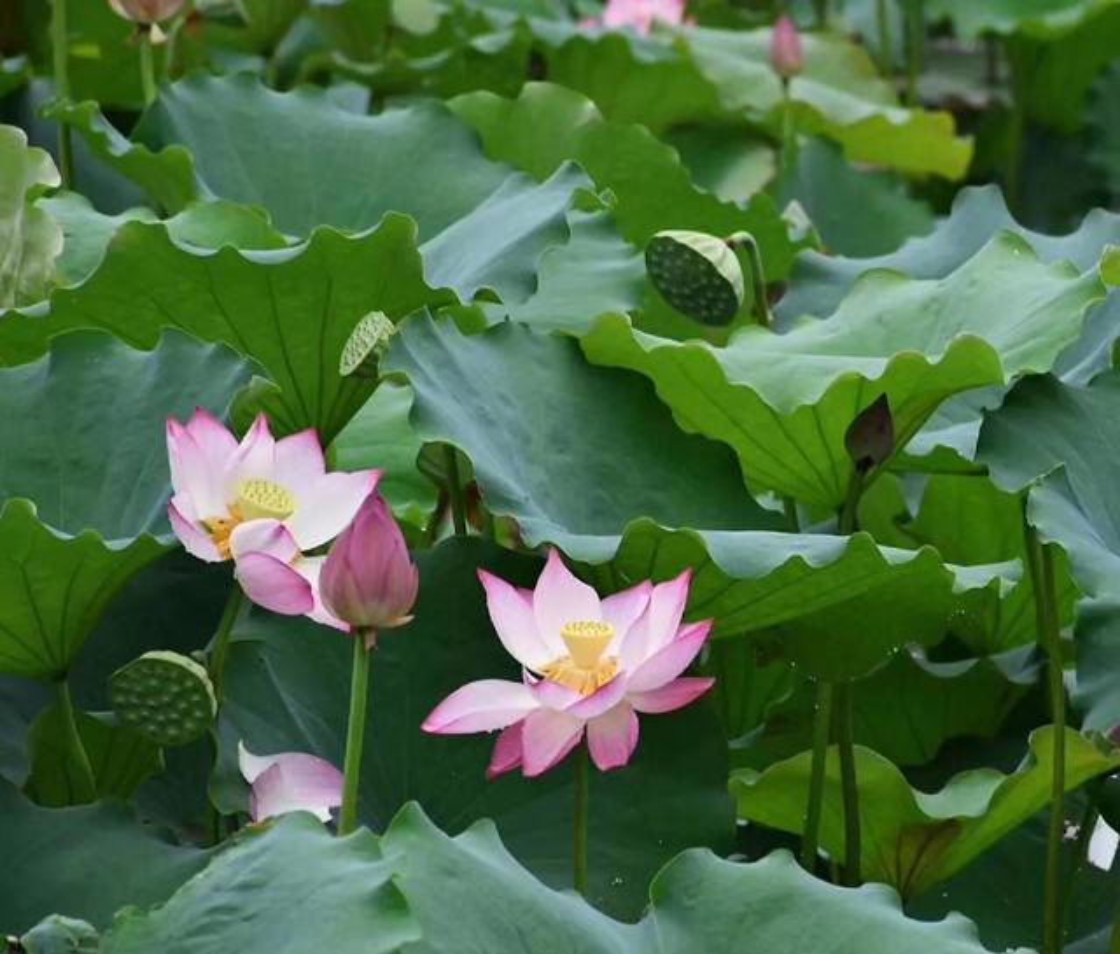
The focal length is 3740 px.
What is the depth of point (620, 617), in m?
2.863
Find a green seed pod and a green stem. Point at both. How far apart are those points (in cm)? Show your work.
Green seed pod: pixel (163, 697), depth ≈ 287.5 cm
Green stem: pixel (847, 783), depth ≈ 313.5 cm
Difference in the image plane ≈ 55.4 cm
Depth difference = 313.5 - 287.5 = 26.0 cm
Total distance = sqrt(difference in the image plane^2 + depth difference^2) = sqrt(55.4^2 + 26.0^2) = 61.2 cm
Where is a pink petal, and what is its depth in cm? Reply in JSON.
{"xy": [482, 708], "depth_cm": 277.9}
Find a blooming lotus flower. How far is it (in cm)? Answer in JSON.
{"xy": [578, 669], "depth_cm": 282.2}
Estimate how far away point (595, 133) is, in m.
4.237
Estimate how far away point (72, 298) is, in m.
3.287
